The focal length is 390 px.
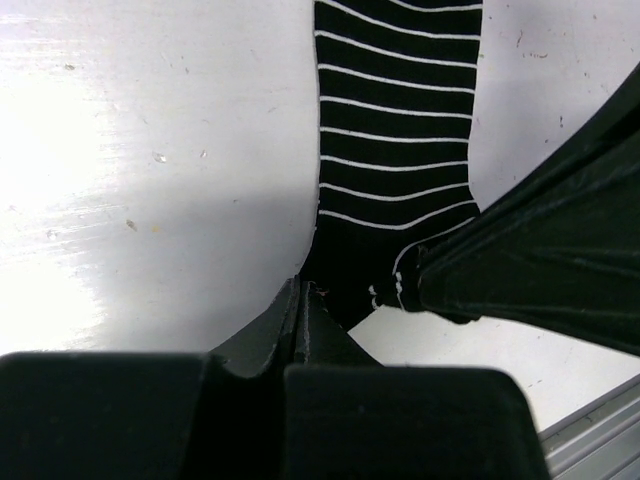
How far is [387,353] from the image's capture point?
180 mm

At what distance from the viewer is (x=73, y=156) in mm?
121

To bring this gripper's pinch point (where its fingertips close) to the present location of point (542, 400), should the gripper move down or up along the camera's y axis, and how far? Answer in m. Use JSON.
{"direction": "down", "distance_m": 0.077}

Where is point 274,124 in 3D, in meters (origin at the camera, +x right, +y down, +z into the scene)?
(-0.016, -0.044, 0.147)

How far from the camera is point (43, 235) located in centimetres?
12.0

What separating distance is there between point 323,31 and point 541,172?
0.09m

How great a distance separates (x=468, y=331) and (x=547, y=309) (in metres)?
0.09

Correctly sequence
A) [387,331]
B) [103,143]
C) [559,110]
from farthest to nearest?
[559,110] > [387,331] > [103,143]

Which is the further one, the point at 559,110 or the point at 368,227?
the point at 559,110

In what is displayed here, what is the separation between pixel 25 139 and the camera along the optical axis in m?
0.12

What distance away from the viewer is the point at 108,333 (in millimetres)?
130

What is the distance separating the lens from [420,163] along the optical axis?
17.4 centimetres

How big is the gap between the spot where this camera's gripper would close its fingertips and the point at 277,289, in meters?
0.01

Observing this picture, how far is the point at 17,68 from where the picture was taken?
0.370 ft

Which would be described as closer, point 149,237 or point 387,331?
point 149,237

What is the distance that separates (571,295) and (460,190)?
0.270 feet

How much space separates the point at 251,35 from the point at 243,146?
0.130 feet

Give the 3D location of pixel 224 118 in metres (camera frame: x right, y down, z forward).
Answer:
(-0.033, -0.044, 0.139)

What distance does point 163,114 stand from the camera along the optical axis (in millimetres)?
130

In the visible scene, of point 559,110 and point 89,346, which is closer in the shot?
point 89,346

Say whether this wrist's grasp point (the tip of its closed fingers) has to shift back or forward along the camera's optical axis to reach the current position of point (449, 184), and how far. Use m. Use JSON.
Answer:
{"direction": "forward", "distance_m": 0.032}

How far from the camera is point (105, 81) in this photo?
12.2 centimetres

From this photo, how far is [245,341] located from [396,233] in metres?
0.10

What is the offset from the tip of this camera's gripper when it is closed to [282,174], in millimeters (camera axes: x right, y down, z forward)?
(-8, -44, 1)

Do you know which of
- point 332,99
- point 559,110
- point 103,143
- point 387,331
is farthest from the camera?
point 559,110

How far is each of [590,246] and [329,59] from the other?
11.0 centimetres

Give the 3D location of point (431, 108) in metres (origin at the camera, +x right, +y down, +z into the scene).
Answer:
(0.050, -0.059, 0.172)
